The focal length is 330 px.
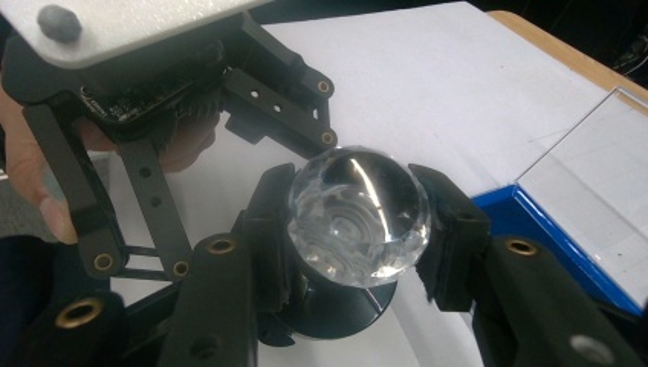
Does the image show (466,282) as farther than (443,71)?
No

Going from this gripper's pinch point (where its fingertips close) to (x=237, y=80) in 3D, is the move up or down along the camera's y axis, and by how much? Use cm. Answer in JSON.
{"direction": "up", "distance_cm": 4.6}

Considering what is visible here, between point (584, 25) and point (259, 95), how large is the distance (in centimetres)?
156.8

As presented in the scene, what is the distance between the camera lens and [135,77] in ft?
0.32

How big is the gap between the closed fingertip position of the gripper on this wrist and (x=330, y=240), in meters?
0.04

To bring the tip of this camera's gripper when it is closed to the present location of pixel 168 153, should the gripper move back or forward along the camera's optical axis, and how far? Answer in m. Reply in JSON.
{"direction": "forward", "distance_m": 0.036}

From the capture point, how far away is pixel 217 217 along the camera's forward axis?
0.736 feet

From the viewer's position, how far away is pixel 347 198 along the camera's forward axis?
3.05 inches

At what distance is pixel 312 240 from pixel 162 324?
0.03 meters

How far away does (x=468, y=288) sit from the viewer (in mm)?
77

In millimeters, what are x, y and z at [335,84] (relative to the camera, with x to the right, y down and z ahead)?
(13, -100, 334)

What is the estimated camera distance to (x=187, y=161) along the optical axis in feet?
0.57

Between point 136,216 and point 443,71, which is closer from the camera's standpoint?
point 136,216

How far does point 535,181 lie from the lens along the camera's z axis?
0.876 feet

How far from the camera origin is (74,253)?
0.824 ft

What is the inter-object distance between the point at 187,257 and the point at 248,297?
0.06m

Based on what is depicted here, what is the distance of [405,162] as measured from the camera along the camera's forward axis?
0.27 metres

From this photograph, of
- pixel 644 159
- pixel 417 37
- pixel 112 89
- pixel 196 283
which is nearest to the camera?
pixel 196 283

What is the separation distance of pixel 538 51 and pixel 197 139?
444 mm

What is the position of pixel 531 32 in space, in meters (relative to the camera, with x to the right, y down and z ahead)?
(0.308, -0.224, 0.486)

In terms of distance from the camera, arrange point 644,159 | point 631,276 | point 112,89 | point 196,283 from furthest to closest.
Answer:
point 644,159 → point 631,276 → point 112,89 → point 196,283

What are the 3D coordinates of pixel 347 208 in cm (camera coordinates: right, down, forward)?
(0.6, 0.6, 7.7)

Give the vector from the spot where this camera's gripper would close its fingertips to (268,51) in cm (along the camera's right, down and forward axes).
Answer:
(-2.9, -5.7, 0.9)

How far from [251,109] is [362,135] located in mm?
174

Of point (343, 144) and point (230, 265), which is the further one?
point (343, 144)

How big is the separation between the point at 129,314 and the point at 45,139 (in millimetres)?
67

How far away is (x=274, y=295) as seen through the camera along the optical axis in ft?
0.26
